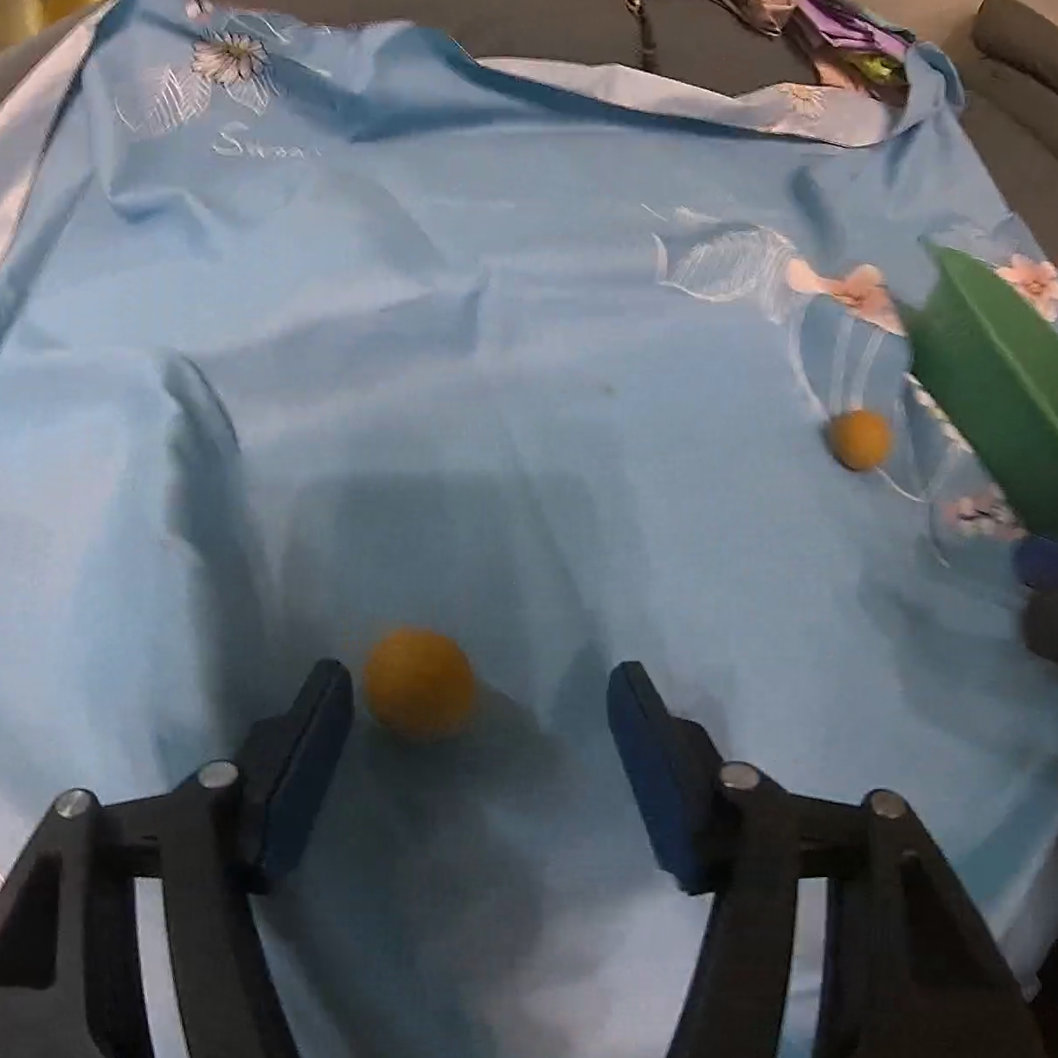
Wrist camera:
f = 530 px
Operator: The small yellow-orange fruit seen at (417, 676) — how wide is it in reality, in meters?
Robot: around 0.024 meters
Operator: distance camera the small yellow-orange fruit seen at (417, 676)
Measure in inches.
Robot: around 4.2 inches
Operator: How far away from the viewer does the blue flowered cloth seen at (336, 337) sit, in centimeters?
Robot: around 16.0 centimeters
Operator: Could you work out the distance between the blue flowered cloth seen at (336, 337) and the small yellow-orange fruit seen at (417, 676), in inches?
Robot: around 4.5 inches
